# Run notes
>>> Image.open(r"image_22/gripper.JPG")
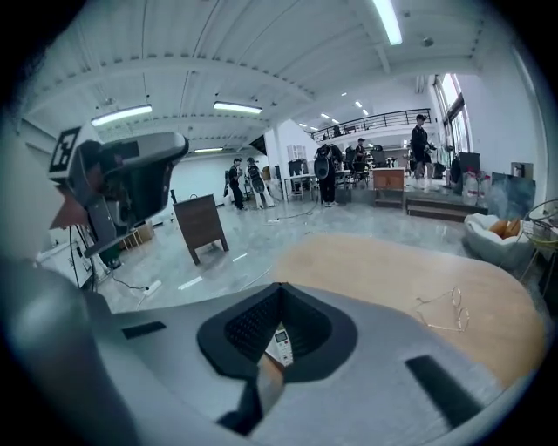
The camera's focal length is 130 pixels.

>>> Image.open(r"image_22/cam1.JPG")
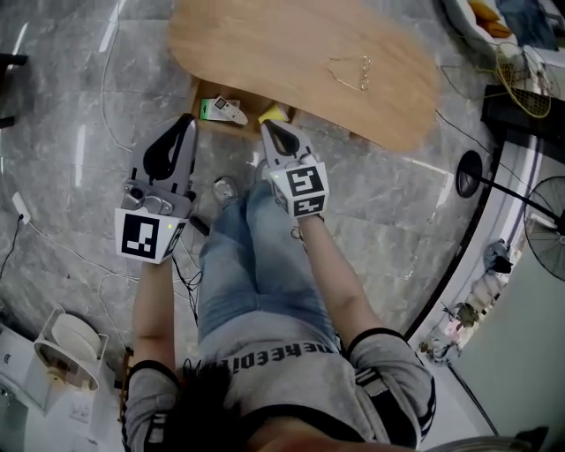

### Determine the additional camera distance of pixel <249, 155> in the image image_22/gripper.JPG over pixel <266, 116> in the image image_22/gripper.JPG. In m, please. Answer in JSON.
{"result_m": 2.50}

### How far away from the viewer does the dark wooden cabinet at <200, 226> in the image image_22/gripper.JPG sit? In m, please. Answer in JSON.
{"result_m": 1.35}

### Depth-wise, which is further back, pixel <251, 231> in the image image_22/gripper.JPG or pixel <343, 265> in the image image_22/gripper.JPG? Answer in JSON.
{"result": "pixel <251, 231> in the image image_22/gripper.JPG"}

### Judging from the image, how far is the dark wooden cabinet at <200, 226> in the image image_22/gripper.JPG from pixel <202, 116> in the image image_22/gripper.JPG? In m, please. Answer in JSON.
{"result_m": 3.33}

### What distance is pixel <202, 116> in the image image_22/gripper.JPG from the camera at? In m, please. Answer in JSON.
{"result_m": 2.66}

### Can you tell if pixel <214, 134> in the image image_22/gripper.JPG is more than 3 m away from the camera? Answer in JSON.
{"result": true}

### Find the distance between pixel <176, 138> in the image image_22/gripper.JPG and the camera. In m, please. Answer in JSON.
{"result_m": 0.11}

